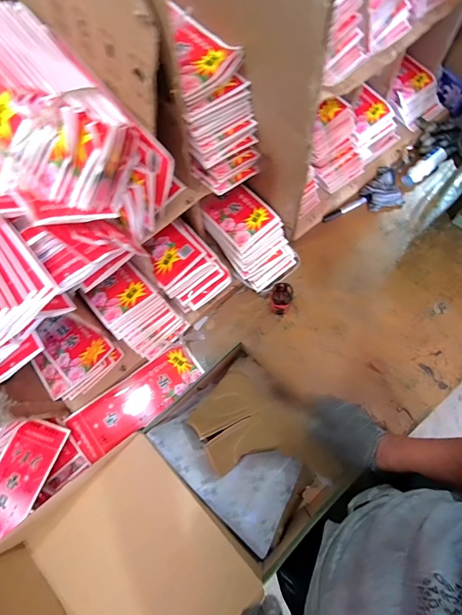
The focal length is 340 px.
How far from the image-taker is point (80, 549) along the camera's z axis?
1.948 feet

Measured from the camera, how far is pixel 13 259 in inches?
17.95

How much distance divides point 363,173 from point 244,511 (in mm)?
849

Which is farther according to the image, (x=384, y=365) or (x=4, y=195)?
(x=384, y=365)

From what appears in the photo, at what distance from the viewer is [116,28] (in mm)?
402

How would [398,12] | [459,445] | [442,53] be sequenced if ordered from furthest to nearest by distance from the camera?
[442,53] → [398,12] → [459,445]

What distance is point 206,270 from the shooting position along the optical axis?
780 millimetres

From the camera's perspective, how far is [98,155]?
0.420 m

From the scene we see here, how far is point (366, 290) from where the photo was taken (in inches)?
33.19

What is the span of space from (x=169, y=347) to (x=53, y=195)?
0.429 metres

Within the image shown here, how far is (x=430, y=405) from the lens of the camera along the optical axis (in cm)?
73.5

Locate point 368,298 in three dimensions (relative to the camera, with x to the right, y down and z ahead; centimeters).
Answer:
(34.4, -2.4, 83.9)

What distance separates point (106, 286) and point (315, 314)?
48.0 centimetres

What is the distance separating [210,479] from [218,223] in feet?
1.707

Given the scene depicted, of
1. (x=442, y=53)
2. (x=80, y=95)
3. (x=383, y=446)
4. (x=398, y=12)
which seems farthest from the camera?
(x=442, y=53)

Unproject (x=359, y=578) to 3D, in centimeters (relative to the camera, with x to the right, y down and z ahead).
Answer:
(13.2, 27.8, 35.0)

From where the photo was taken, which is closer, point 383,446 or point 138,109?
point 138,109

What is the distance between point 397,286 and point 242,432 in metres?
0.503

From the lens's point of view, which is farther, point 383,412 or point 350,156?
point 350,156

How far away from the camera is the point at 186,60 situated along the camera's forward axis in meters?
0.523

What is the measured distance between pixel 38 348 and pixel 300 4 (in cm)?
62.8

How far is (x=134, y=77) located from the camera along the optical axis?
0.433 meters

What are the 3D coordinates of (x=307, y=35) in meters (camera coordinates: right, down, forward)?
(0.089, -0.317, 0.391)
